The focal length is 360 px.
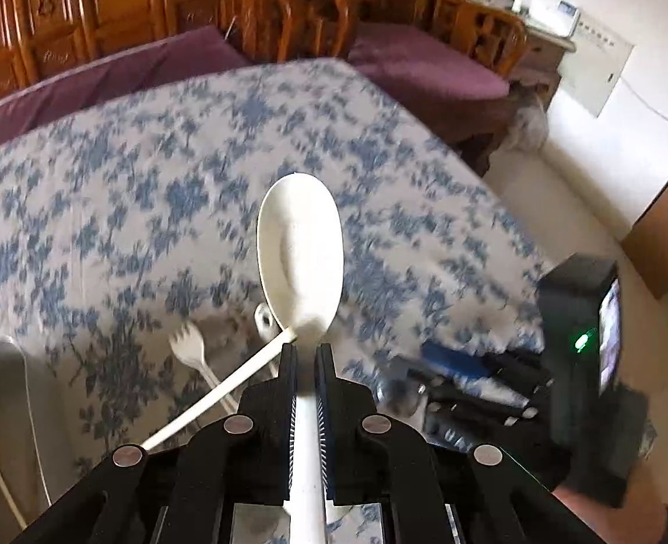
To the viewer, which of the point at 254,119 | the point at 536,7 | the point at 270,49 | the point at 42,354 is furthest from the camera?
the point at 536,7

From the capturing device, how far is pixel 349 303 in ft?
1.03

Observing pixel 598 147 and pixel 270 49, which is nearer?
pixel 270 49

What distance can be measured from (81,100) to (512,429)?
3.262 feet

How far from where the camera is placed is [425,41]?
1061 millimetres

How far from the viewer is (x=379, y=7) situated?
1119 millimetres

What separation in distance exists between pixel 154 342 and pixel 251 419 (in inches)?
8.70

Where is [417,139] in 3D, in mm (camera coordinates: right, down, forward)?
(122, -188, 480)

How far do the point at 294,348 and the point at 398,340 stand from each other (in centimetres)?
19.0

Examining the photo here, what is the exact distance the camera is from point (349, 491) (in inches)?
2.67

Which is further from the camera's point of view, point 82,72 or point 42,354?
point 82,72

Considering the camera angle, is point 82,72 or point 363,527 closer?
point 363,527

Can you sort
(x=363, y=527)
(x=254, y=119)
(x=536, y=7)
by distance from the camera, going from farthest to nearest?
(x=536, y=7)
(x=254, y=119)
(x=363, y=527)

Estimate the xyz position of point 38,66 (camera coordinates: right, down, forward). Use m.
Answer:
(-0.908, -0.643, 0.687)

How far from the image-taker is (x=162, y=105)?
0.45 m

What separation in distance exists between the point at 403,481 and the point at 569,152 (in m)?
1.87

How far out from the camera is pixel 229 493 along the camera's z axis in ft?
0.20

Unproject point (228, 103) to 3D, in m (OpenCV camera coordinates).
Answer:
(-0.152, -0.248, 0.469)

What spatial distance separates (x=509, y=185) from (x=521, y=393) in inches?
53.63

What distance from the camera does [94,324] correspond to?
10.19 inches

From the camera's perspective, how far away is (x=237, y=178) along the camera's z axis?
380 mm

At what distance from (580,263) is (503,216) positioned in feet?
0.98

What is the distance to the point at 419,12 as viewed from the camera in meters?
1.18
